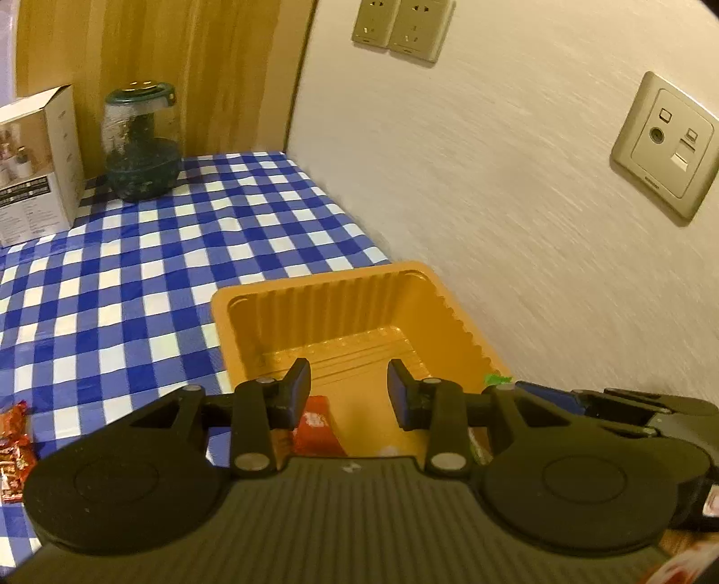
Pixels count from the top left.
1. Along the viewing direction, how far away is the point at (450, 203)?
13.4 inches
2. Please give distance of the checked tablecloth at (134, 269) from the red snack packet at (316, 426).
10.6 inches
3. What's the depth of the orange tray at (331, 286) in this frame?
11.4 inches
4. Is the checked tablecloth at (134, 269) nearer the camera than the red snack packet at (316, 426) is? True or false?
false
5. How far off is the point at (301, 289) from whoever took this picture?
10.9 inches
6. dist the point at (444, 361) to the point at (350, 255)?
7.2 inches
